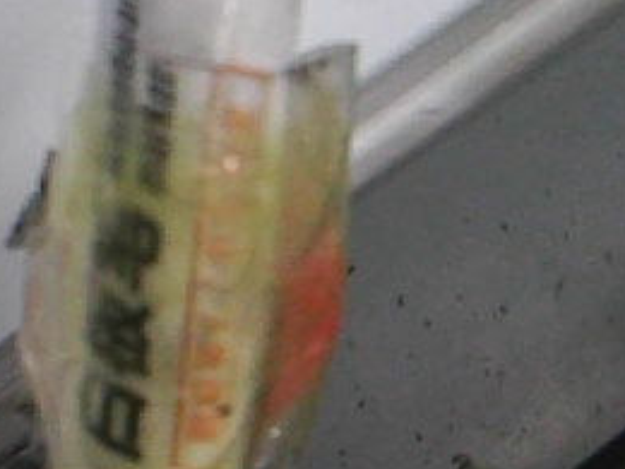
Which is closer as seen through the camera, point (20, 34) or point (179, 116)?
point (179, 116)

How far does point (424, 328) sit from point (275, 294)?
939mm

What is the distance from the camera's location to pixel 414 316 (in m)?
1.027

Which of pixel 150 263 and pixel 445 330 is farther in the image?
pixel 445 330

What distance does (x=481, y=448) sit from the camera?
1.015 meters

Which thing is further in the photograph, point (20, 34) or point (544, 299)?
point (544, 299)

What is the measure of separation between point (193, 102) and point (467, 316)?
0.958 m

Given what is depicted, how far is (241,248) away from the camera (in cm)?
8.8

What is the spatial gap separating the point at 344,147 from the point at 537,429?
0.949 m

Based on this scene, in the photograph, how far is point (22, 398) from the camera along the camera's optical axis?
21.0 centimetres

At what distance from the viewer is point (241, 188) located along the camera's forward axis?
0.283 ft

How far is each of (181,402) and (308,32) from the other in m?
0.118

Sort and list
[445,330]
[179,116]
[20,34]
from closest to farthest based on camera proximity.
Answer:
1. [179,116]
2. [20,34]
3. [445,330]

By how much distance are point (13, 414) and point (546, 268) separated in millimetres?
857

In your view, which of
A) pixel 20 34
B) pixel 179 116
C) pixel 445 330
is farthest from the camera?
pixel 445 330

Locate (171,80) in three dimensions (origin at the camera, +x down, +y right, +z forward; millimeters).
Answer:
(-11, -10, 82)

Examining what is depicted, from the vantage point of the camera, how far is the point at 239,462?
98 mm

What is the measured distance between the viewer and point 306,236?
0.320ft

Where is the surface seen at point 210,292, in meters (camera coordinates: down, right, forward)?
(0.004, -0.008, 0.088)

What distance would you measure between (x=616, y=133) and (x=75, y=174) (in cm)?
99.8

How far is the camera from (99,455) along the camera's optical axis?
9.4 centimetres

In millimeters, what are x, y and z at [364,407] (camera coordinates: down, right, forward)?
(146, 42, 1018)

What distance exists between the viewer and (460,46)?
21.4cm
